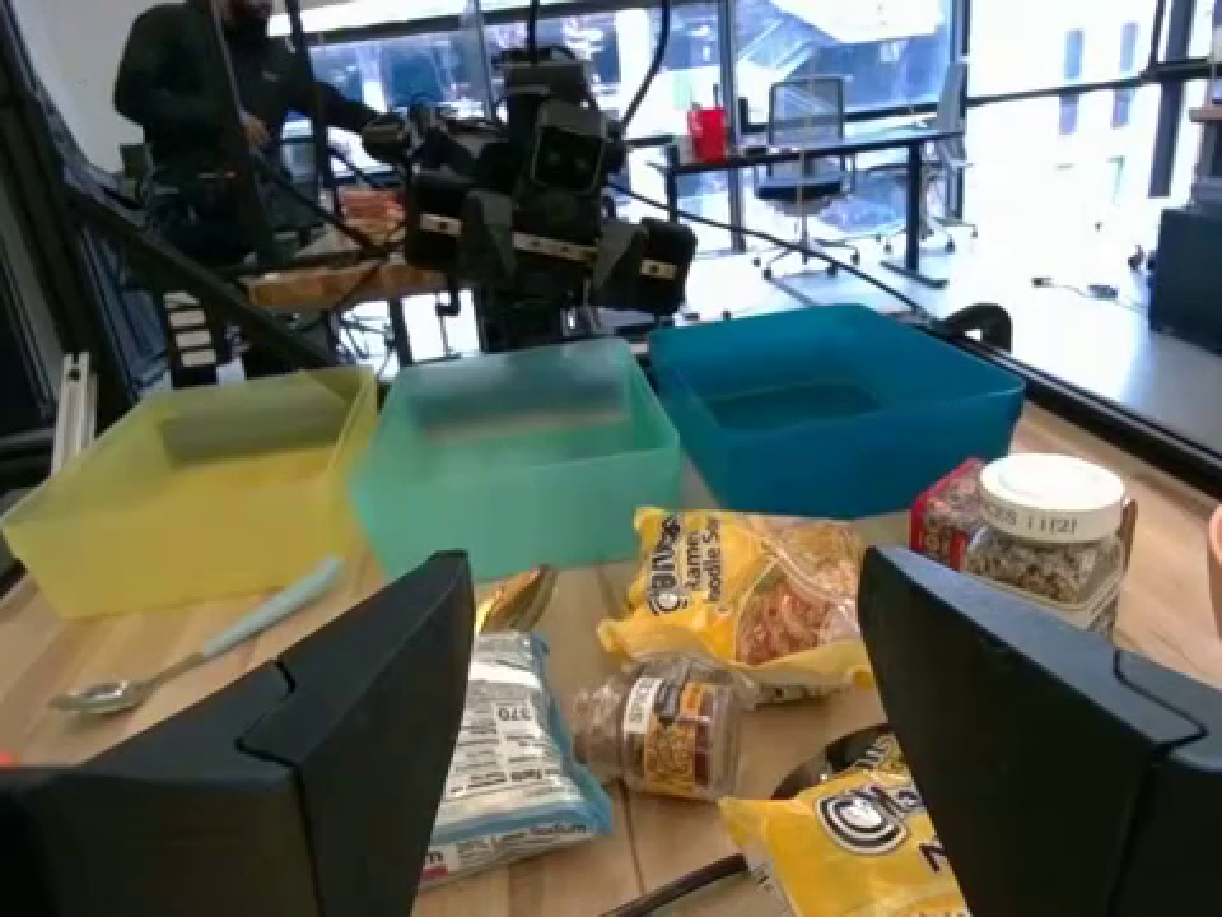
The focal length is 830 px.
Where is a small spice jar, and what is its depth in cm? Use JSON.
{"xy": [1045, 546], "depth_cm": 26.9}
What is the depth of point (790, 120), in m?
4.518
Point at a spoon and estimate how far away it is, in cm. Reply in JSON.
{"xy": [105, 699], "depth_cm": 39.6}
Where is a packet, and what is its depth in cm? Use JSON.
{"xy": [841, 844], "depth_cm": 20.7}
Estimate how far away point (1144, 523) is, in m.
0.449
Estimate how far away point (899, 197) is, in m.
4.689
